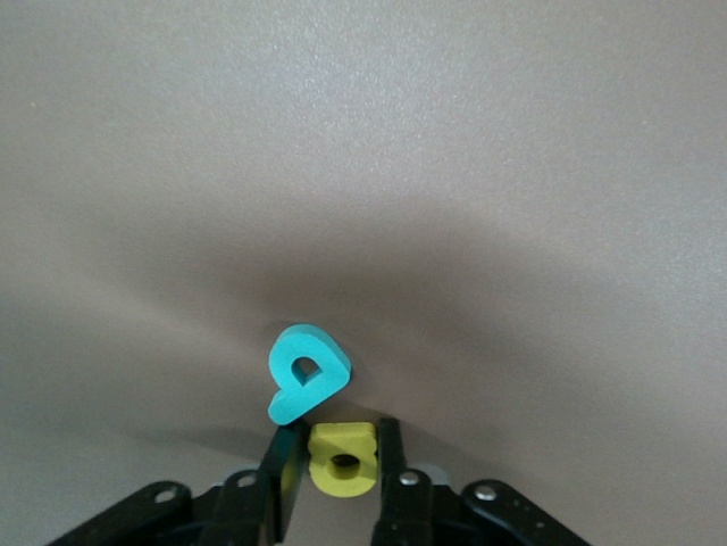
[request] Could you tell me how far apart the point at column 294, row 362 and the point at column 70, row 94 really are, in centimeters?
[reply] 10.7 cm
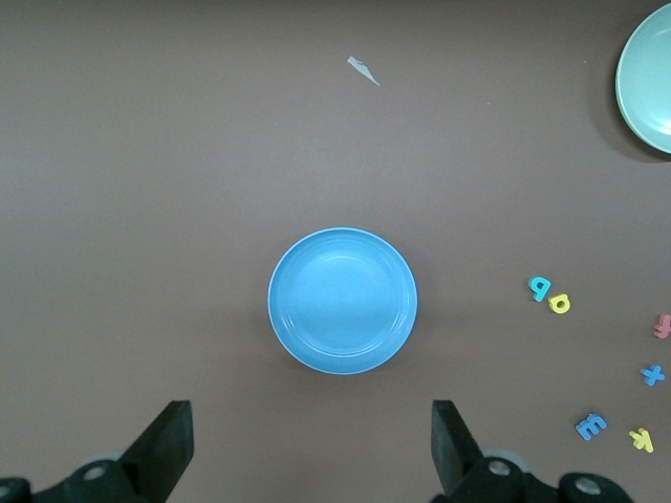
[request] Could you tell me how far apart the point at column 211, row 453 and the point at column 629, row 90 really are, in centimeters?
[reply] 76.0 cm
